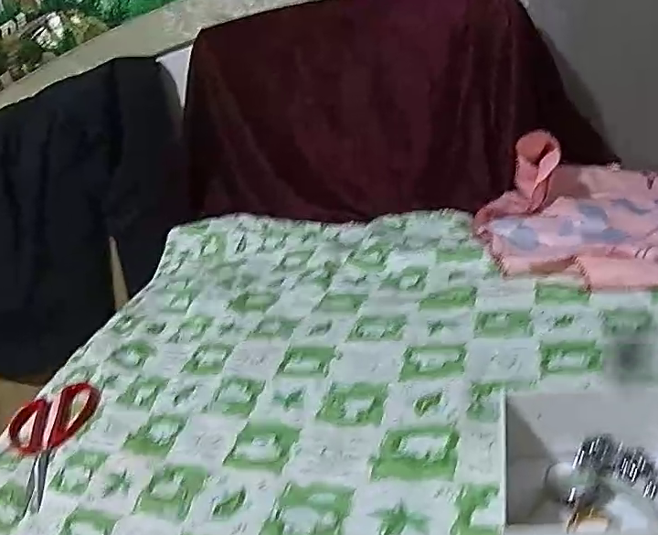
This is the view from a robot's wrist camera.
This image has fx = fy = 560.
> I'd like the distance from the camera to the point at (x=147, y=380).
438 mm
> Given the point at (x=456, y=278) and the point at (x=126, y=234), return the one closer to the camera.
The point at (x=456, y=278)
> How much depth separates the point at (x=620, y=392) from the point at (x=144, y=442)?
119 mm
> Give the depth of the point at (x=525, y=305) relative to the camera.
417 mm
> Depth to the point at (x=313, y=211), please.
708 mm
> How far apart are the point at (x=620, y=392) and the point at (x=313, y=211) in real space, point to point?
514 mm
> What distance separates the point at (x=456, y=278) from the point at (x=126, y=234)?
588 mm
